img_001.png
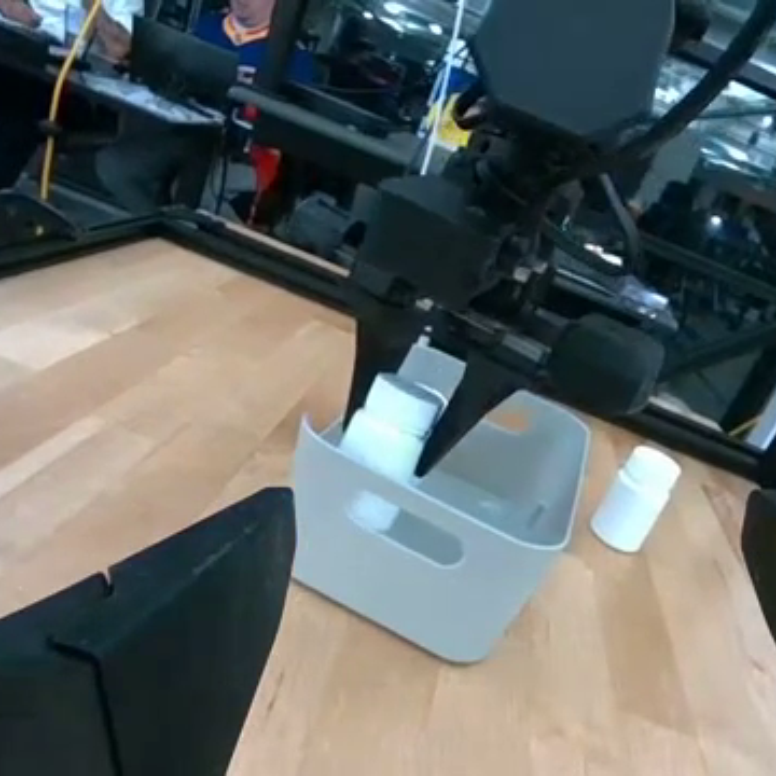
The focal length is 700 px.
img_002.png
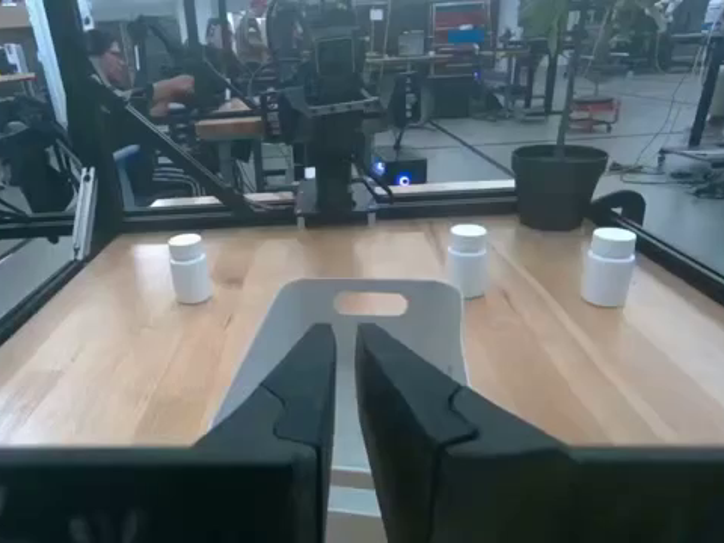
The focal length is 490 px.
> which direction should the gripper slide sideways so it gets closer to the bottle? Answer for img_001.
right
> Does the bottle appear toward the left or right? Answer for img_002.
left
